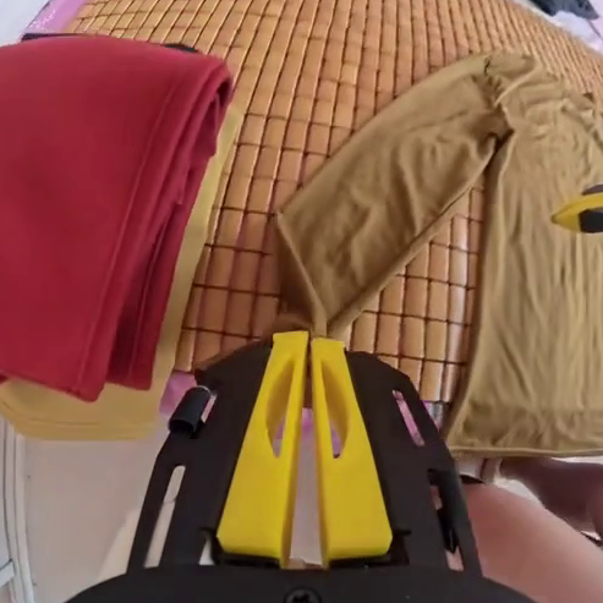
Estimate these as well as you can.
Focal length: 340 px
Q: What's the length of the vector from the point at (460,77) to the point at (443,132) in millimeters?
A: 131
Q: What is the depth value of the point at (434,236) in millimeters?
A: 334
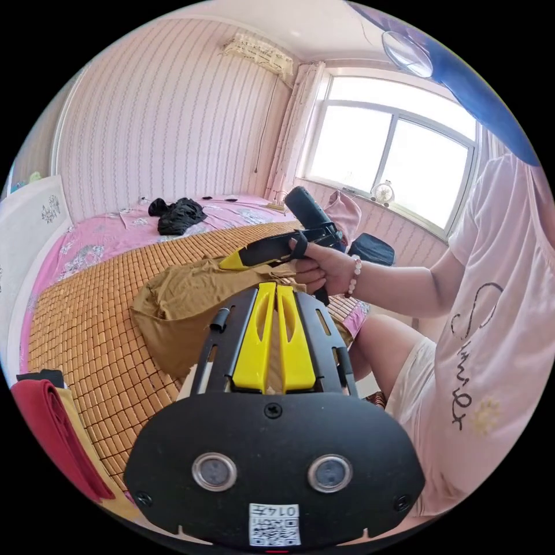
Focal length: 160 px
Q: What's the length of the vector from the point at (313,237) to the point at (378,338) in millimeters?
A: 393
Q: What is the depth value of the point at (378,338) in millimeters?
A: 421
